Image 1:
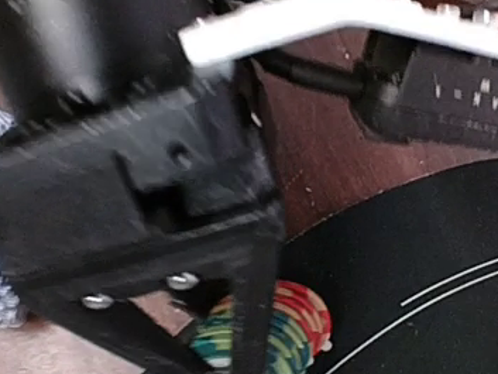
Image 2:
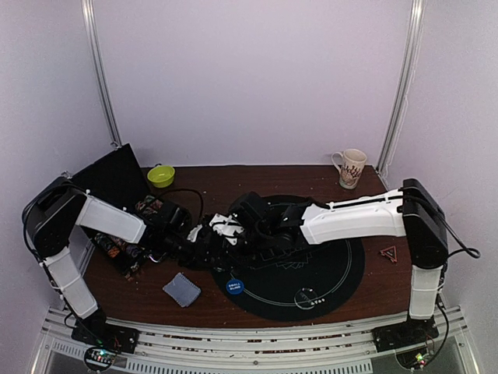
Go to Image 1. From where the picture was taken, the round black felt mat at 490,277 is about 0.18 meters away.
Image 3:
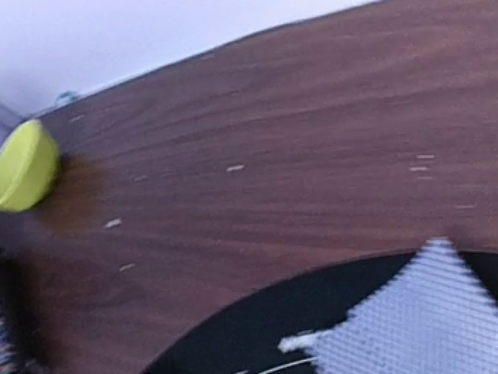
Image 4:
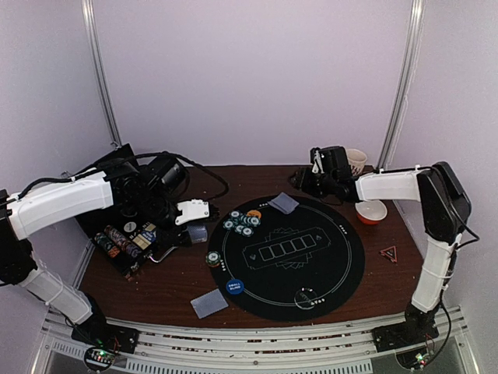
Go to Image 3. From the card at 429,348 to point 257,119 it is 0.22 meters.
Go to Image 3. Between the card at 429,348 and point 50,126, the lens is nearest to the card at 429,348.
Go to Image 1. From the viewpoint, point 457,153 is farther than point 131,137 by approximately 0.13 meters.
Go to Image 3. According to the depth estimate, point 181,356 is 0.30 meters from the camera.
